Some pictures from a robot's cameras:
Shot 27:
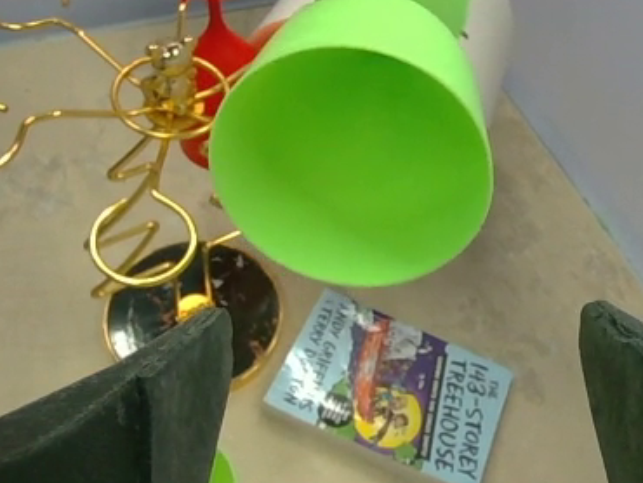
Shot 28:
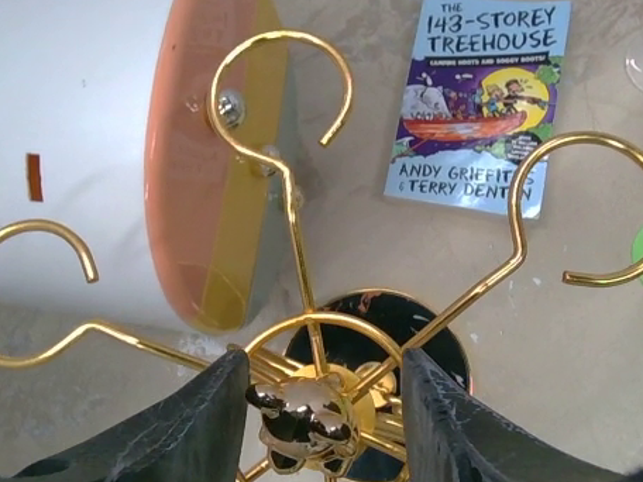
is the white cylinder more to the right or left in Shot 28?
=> left
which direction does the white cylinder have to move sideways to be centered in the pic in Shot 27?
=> left
